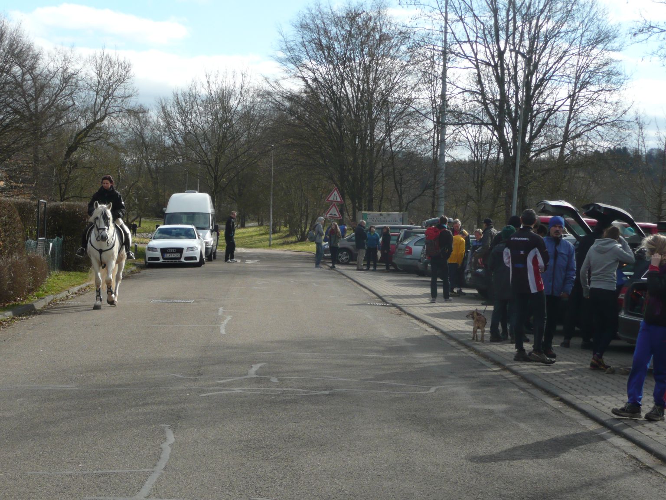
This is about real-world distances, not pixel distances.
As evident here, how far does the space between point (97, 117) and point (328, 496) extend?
141ft

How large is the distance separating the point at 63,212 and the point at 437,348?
14486 mm

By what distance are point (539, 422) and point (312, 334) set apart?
5315 mm

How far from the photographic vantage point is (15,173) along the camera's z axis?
28.4 metres

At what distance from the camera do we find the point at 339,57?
4197cm

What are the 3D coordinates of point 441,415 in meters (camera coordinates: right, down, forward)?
(0.98, 1.49, 6.54)

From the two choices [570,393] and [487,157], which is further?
[487,157]

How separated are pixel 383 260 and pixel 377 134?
13955mm

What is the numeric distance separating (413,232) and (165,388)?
2289 cm

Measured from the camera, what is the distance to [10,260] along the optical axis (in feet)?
43.4

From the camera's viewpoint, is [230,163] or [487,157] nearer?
[487,157]

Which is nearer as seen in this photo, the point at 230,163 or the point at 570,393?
the point at 570,393

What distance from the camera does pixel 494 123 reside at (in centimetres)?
3080

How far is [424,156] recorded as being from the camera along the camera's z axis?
1849 inches

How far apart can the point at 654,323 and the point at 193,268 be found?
71.2 feet

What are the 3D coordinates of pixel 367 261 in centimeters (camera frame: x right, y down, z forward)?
(145, 51, 3083)

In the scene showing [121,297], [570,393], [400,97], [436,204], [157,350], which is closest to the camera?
[570,393]

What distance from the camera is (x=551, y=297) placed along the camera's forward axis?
10.5 metres

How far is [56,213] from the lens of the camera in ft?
70.2

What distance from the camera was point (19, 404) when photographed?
645 cm

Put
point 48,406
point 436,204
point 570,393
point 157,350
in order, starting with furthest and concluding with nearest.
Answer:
point 436,204
point 157,350
point 570,393
point 48,406

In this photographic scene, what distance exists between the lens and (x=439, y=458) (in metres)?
5.23

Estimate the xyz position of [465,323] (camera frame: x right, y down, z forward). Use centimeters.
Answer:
(251, 139, 1372)
